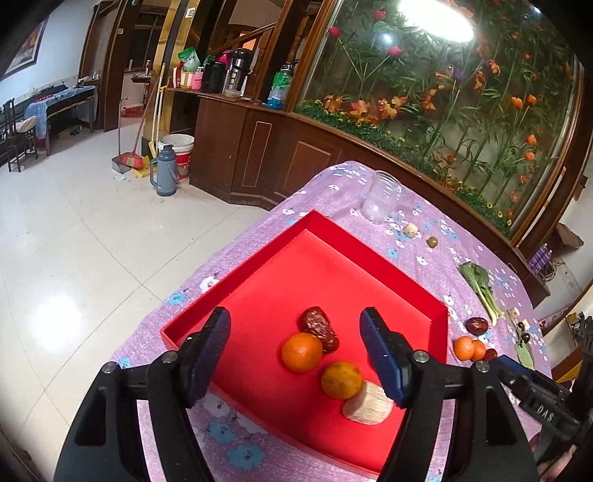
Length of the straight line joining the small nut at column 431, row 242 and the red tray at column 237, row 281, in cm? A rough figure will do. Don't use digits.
forty-three centimetres
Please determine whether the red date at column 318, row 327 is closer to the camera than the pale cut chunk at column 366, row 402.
no
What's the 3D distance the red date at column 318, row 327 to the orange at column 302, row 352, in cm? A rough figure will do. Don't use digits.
three centimetres
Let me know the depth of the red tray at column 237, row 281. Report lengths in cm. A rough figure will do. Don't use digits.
twenty centimetres
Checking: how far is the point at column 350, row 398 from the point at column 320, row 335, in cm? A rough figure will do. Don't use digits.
six centimetres
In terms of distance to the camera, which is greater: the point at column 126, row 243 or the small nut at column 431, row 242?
the point at column 126, row 243
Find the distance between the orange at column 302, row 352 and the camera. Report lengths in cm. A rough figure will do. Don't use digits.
sixteen centimetres
